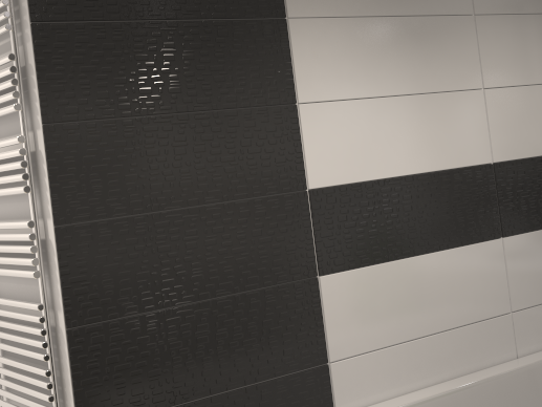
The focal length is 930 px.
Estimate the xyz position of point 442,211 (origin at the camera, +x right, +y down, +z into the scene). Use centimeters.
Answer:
(61, 3, 339)

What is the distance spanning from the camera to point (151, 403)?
265cm

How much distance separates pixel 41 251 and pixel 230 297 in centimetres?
61

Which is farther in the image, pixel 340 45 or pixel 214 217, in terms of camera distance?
pixel 340 45

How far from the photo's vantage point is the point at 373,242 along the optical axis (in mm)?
3184

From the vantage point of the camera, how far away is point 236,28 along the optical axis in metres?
2.87

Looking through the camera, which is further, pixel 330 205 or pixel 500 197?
pixel 500 197

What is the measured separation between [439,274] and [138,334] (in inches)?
48.0

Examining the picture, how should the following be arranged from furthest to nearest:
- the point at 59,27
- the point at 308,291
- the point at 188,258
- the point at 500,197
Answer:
the point at 500,197
the point at 308,291
the point at 188,258
the point at 59,27

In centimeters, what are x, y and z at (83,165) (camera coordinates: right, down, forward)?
(-52, -11, 254)

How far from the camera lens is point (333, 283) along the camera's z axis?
3.07m

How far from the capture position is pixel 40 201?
2538 mm

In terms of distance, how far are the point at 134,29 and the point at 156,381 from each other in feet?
3.32

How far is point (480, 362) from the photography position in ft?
11.4

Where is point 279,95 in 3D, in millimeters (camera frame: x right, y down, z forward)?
(26, -343, 2964)

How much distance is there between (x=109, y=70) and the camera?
8.53 feet

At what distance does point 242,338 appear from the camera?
285 cm

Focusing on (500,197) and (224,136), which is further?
(500,197)

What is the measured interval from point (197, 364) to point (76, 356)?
1.30ft

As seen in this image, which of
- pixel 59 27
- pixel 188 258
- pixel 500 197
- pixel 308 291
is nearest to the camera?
pixel 59 27

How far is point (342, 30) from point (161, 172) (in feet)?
2.84

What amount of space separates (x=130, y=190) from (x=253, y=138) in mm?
466

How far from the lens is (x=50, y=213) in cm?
249
